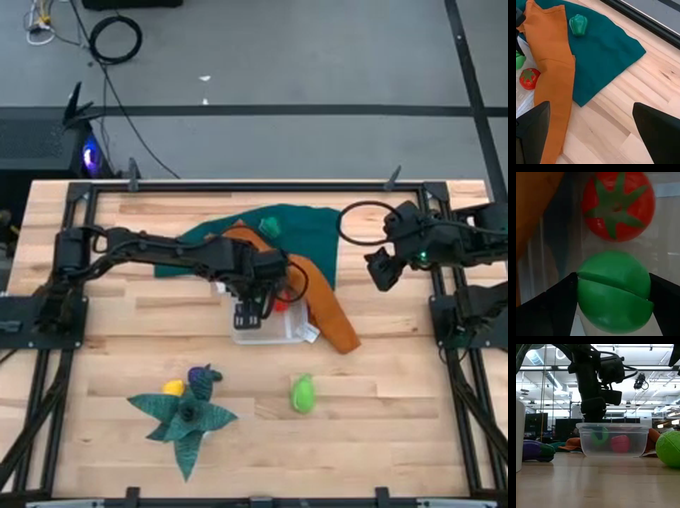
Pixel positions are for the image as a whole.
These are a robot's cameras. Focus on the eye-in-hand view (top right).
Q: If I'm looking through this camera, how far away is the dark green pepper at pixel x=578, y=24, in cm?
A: 38.8 cm
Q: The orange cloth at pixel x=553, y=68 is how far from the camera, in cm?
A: 30.9 cm
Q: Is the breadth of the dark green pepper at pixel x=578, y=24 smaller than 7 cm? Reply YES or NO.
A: YES
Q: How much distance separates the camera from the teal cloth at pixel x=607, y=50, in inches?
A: 15.6 in
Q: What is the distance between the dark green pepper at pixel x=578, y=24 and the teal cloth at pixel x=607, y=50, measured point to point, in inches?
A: 4.1 in
